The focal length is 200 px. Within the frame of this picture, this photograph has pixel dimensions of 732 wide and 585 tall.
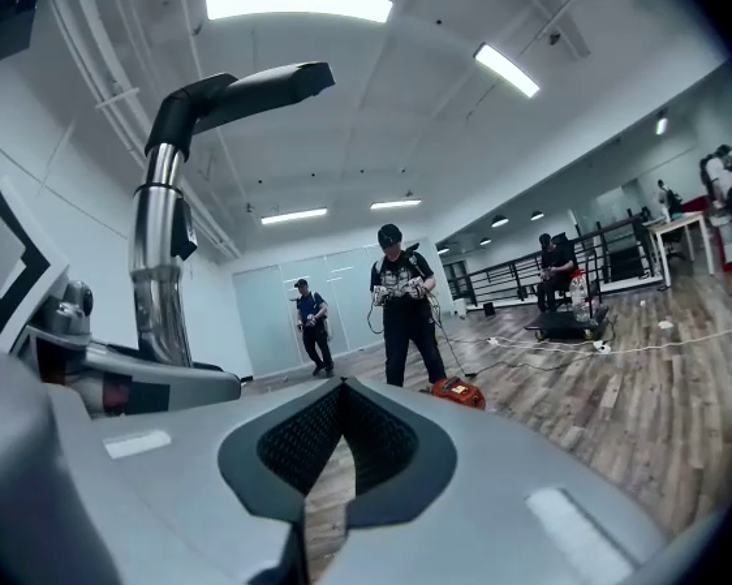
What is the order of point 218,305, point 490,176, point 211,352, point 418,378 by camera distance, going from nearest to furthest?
point 418,378 < point 211,352 < point 218,305 < point 490,176

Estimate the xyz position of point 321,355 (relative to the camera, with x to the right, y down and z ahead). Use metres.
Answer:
(-0.797, 1.135, 3.420)

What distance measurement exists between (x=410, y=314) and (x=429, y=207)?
4852 mm

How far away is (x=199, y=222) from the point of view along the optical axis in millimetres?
2132

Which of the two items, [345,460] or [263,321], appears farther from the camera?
[263,321]

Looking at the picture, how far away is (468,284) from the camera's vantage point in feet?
16.88

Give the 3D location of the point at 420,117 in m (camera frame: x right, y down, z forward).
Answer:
(1.020, -3.039, 2.717)

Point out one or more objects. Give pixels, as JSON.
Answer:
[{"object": "tube", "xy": [156, 267]}, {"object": "bent handle", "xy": [248, 94]}]

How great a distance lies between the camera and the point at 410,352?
3.23 meters

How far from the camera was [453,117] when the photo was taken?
110.15 inches

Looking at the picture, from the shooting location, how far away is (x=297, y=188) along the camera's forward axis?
12.108 ft

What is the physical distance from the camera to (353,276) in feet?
14.88

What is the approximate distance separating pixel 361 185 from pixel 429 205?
2.20m

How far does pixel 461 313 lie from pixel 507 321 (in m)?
1.74

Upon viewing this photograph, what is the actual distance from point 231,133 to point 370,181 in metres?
3.14

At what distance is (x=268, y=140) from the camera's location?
2.31 m

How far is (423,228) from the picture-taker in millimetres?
5419

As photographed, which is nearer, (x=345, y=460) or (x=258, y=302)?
(x=345, y=460)
